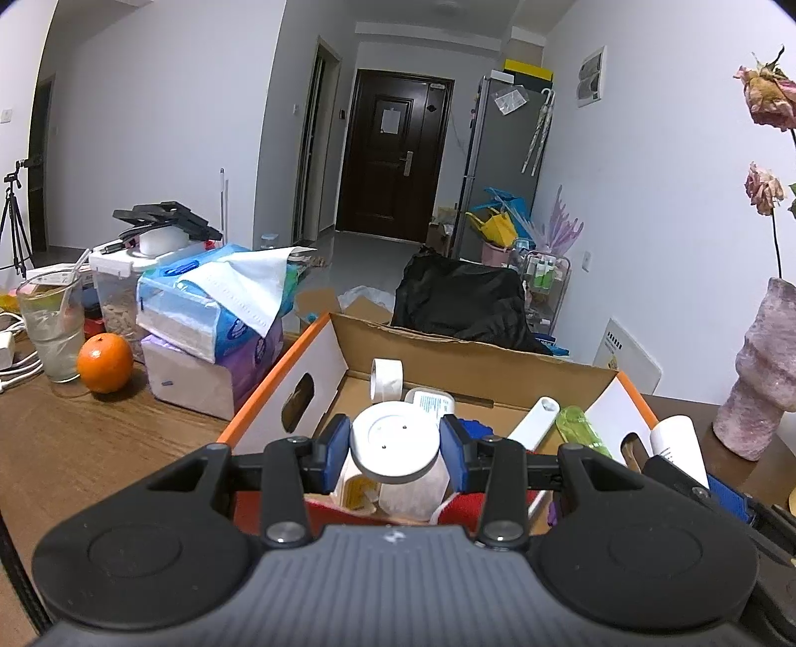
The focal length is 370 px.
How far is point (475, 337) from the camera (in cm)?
142.1
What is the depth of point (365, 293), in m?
2.343
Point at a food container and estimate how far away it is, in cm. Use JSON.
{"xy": [117, 270], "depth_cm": 29.5}
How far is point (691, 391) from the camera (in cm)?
77.0
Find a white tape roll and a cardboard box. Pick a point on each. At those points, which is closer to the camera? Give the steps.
White tape roll: pixel (388, 372), depth ≈ 35.3 cm
Cardboard box: pixel (496, 385), depth ≈ 39.1 cm
Comparison: 35.3 < 39.1
Answer: white tape roll
